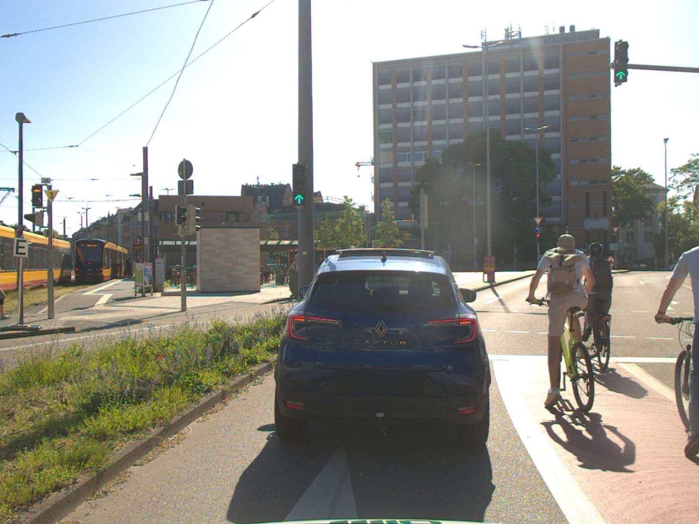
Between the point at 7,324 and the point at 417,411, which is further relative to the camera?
the point at 7,324

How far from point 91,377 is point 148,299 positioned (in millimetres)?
18954

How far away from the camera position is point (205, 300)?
85.7 feet

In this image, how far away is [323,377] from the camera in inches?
212

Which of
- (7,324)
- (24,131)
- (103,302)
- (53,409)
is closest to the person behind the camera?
(53,409)

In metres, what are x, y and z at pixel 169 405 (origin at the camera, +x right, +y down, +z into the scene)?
(-1.68, 1.28, 6.58)

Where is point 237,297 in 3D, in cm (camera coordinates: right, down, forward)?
(-427, 130, 2697)

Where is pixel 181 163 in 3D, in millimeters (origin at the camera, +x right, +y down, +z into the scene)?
(-5329, -2978, 22342)

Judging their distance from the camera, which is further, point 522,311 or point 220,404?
point 522,311

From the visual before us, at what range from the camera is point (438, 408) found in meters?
5.29

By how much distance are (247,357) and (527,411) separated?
3.92 metres

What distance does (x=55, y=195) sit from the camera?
19183 mm

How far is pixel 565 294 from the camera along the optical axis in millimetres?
7452

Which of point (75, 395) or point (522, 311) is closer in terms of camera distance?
point (75, 395)

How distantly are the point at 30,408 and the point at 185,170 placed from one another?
16.7 metres

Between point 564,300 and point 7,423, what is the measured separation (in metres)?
5.38

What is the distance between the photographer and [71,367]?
775 centimetres

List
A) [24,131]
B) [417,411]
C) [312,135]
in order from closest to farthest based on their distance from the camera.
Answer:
[417,411]
[312,135]
[24,131]

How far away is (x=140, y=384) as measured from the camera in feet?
23.3

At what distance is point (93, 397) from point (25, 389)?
1044 millimetres

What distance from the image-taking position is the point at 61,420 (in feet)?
19.5

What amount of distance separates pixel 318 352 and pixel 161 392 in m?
2.30

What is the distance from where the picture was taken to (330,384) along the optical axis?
5359 mm
